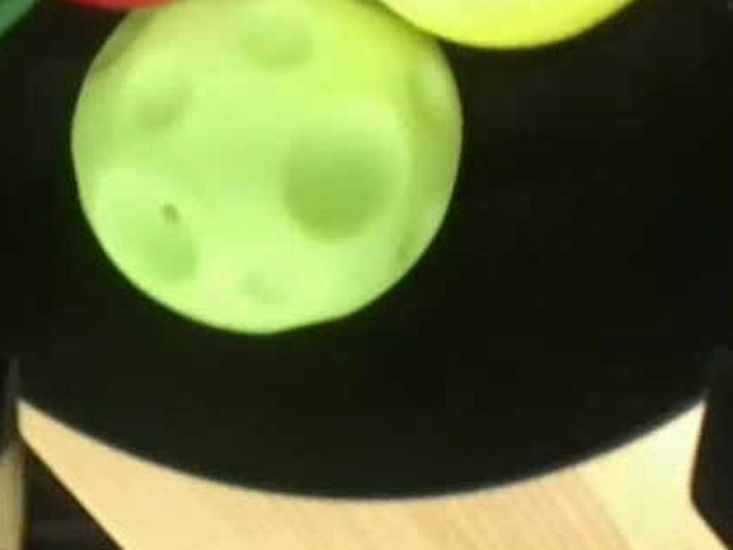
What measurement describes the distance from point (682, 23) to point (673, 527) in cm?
13.0

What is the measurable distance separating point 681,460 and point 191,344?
11.9 centimetres

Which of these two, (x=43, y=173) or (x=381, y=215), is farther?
(x=43, y=173)

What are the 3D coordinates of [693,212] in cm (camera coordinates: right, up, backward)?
(5.0, 0.9, -21.2)

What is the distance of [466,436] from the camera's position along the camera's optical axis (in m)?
0.219

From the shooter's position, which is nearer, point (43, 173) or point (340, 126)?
point (340, 126)

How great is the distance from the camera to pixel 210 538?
336 mm

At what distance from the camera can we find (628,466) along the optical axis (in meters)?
0.299

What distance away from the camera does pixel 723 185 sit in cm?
20.8

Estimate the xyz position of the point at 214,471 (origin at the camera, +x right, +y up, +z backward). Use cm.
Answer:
(-2.7, -3.5, -22.5)

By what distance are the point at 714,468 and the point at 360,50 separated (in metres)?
0.080

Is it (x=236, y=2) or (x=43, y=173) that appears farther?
(x=43, y=173)

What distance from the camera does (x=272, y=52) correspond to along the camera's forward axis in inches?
7.73

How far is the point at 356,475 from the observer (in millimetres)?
222

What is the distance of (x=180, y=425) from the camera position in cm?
23.0

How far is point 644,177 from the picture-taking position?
224 millimetres

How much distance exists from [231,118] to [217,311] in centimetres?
3.4
